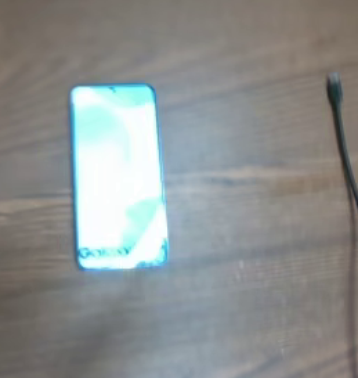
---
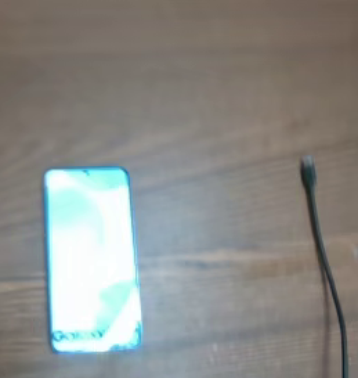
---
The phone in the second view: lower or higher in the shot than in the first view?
lower
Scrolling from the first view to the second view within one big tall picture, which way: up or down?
up
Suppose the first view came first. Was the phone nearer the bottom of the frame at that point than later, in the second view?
no
